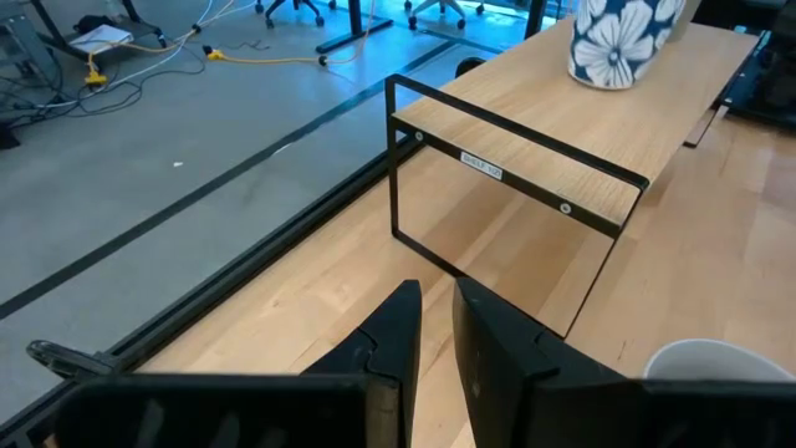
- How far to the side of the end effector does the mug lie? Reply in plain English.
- To be in line with the mug, the fingertips should slide 17.7 centimeters to the right.
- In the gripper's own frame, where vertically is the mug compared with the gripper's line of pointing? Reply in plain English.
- For the arm to point straight at the mug, its up/down shift in the gripper's own frame is 9.0 centimeters up.
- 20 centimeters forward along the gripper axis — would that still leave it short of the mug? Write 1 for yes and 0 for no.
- 1
